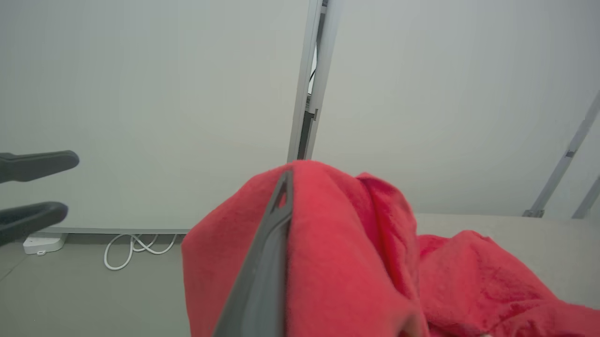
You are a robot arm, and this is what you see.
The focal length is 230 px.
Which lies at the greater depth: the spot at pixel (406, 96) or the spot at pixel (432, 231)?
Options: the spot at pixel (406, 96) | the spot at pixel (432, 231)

the spot at pixel (406, 96)

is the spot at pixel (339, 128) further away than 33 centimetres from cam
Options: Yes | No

Yes

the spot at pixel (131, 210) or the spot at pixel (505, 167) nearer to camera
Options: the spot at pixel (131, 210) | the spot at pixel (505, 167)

the spot at pixel (131, 210)

